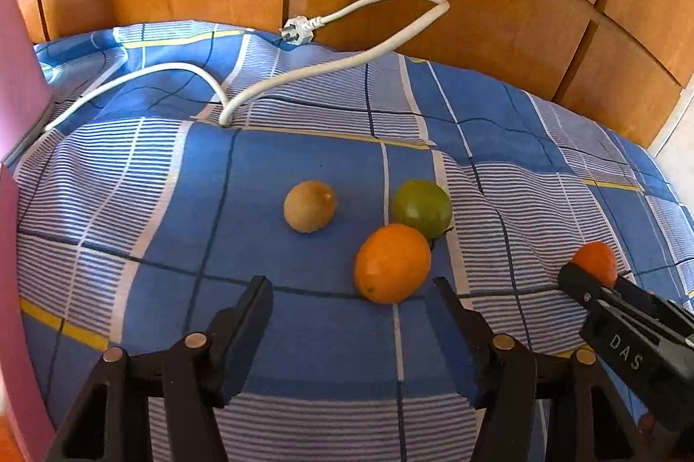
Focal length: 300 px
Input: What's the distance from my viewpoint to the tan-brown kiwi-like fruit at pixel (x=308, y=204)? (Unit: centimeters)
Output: 14.7 centimeters
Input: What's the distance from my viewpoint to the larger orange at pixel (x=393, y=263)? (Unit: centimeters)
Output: 12.7 centimeters
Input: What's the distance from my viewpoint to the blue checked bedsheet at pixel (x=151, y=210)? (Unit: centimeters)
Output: 14.5 centimeters
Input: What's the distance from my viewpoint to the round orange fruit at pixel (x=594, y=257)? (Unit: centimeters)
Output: 14.0 centimeters
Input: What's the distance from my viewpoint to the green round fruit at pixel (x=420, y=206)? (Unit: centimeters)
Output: 15.0 centimeters
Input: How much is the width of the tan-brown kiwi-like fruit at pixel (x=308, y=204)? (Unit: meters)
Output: 0.026 meters
